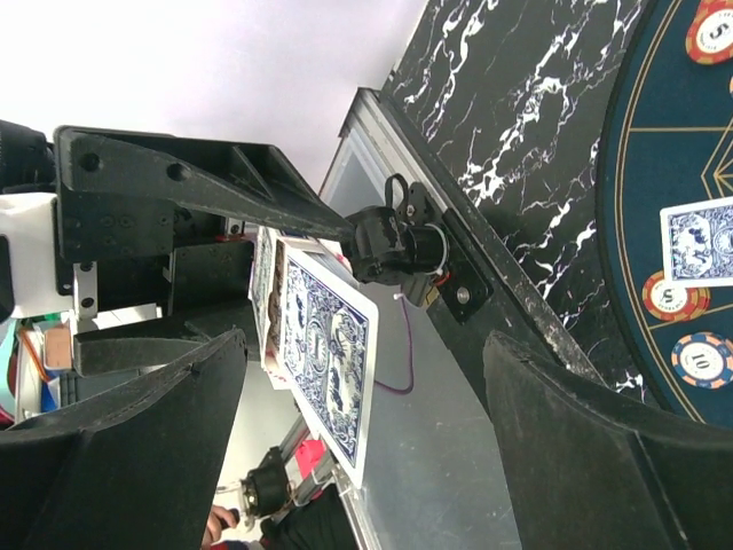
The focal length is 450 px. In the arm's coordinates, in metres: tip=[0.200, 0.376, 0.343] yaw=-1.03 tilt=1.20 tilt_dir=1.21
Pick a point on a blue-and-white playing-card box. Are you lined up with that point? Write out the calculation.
Blue-and-white playing-card box: pixel (329, 321)
Spot straight below the gripper: (362, 339)
Error right in the picture ≈ -0.016 m
Error up in the picture ≈ 0.005 m
Picture right, in the arm's axes = (cos(yaw), sin(yaw)) = (cos(-1.03), sin(-1.03)) = (0.515, -0.857)
Picture up, in the arm's axes = (-sin(yaw), cos(yaw)) = (0.857, 0.515)
Move = error right × picture right + error up × picture up = -0.016 × (0.515, -0.857) + 0.005 × (0.857, 0.515) = (-0.004, 0.016) m
Goal = tip + move = (0.200, 0.376) + (-0.004, 0.016) = (0.196, 0.392) m
Distance to move = √((-0.004)² + 0.016²) = 0.016 m
Lined up (within 0.02 m)? 0.016 < 0.02, so yes
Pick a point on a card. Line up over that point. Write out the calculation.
Card: pixel (699, 228)
Spot straight below the gripper: (362, 339)
Error right in the picture ≈ -0.024 m (measured parallel to the ground, though from here the point appears right of the landing spot)
Error up in the picture ≈ 0.051 m
Picture right, in the arm's axes = (cos(yaw), sin(yaw)) = (cos(-1.03), sin(-1.03)) = (0.515, -0.857)
Picture up, in the arm's axes = (-sin(yaw), cos(yaw)) = (0.857, 0.515)
Move = error right × picture right + error up × picture up = -0.024 × (0.515, -0.857) + 0.051 × (0.857, 0.515) = (0.031, 0.047) m
Goal = tip + move = (0.200, 0.376) + (0.031, 0.047) = (0.231, 0.423) m
Distance to move = √(0.031² + 0.047²) = 0.056 m
Lined up to begin with (within 0.02 m)? 0.056 ≥ 0.02, so no
